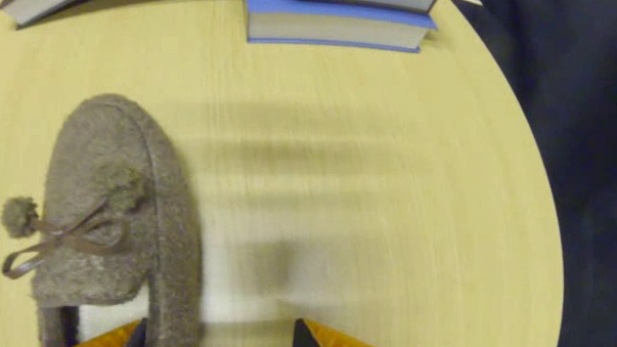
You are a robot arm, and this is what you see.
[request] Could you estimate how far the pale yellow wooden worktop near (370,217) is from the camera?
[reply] Roughly 20.9 centimeters from the viewpoint.
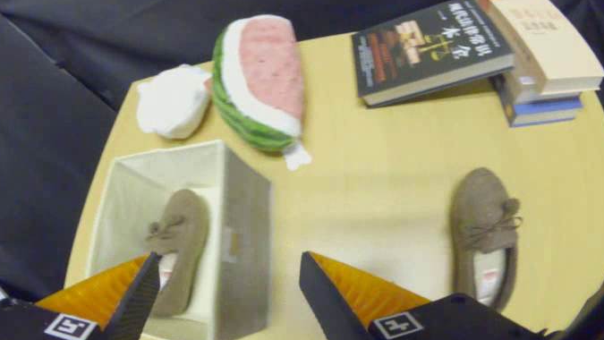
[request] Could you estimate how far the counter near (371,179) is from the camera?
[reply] Roughly 42.1 centimeters from the viewpoint.
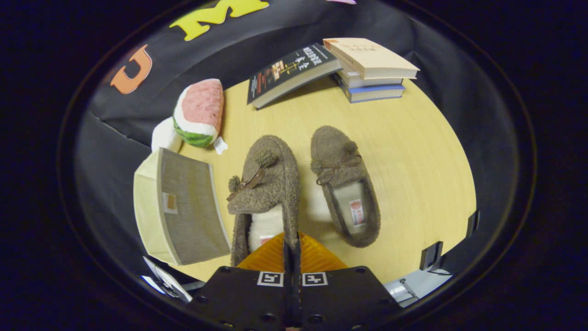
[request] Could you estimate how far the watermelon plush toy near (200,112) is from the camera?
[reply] Roughly 29.7 centimeters from the viewpoint.
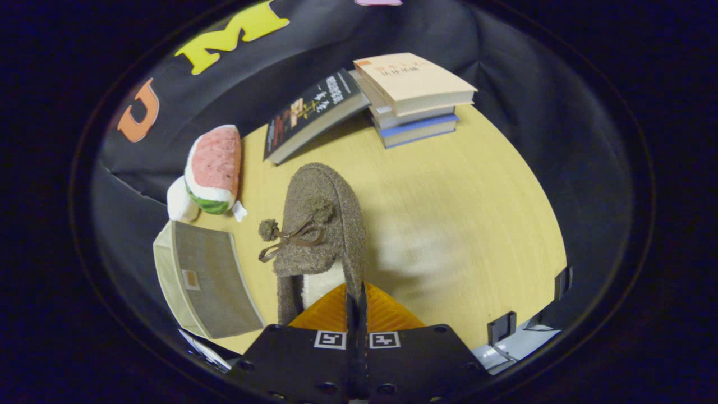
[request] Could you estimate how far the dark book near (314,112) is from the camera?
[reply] Roughly 30.0 centimeters from the viewpoint.
